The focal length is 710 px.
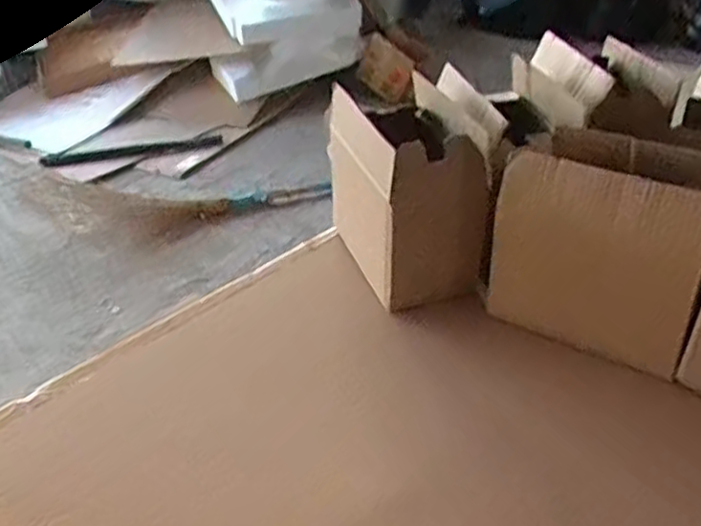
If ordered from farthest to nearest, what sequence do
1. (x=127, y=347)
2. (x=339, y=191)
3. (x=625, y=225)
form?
(x=339, y=191)
(x=127, y=347)
(x=625, y=225)

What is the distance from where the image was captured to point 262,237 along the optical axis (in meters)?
2.776

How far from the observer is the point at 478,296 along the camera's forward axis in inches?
36.21

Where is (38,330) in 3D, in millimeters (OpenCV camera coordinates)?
(-940, 203, 2146)

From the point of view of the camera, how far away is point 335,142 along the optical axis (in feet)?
3.241

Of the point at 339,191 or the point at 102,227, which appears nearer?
the point at 339,191

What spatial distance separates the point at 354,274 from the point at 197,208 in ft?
6.244

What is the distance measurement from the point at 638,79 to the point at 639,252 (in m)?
0.440

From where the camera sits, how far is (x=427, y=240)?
2.928ft

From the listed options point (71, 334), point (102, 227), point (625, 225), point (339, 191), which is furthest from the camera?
point (102, 227)

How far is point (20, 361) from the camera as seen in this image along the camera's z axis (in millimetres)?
1985

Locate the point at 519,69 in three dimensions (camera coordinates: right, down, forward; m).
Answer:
(0.260, -0.298, 1.095)

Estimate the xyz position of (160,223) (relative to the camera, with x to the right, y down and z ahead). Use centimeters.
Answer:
(-71.4, -14.9, 267.2)

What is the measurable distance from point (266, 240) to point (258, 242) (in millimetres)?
30

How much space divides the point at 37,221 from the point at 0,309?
0.517 meters

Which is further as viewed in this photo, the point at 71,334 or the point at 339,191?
the point at 71,334

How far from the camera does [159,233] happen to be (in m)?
2.663

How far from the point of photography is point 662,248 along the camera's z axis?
0.770 m

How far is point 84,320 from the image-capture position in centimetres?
229.1

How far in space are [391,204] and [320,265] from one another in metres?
0.171

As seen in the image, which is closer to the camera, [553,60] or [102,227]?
[553,60]

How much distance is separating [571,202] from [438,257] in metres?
0.175

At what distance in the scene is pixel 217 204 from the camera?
2850mm
